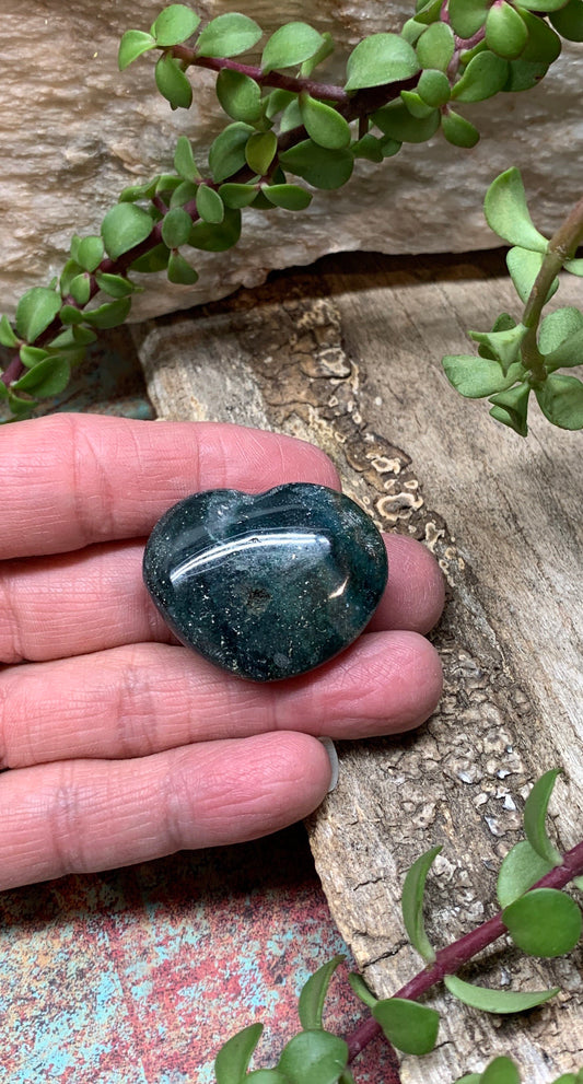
In this picture, how far from the camera is the green succulent leaf at [497, 997] in centimetres? Just the number. Answer: 22.6
The polished stone heart at [266, 577] — depth in centimetres? Just the number. Answer: 25.4
distance from camera to the round fleshy leaf at [381, 61] in centimetres? Just the number. Answer: 24.7
So how far away from us is the small green leaf at [417, 904] in this picture in centimetres? Just the number. Answer: 22.8
How far is the polished stone heart at [266, 577] from the small green leaf at [417, 904] in centimetres? Just the number. Answer: 6.2
Work out how far the point at [241, 765] is from the camera's viewpoint. In centimetres, please. Just the number. Answer: 25.6
